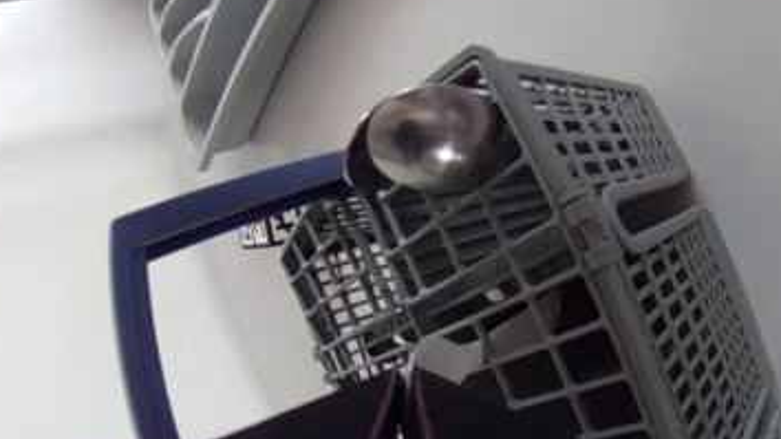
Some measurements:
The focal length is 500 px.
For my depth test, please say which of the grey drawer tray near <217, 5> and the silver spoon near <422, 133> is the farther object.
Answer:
The grey drawer tray is deeper.
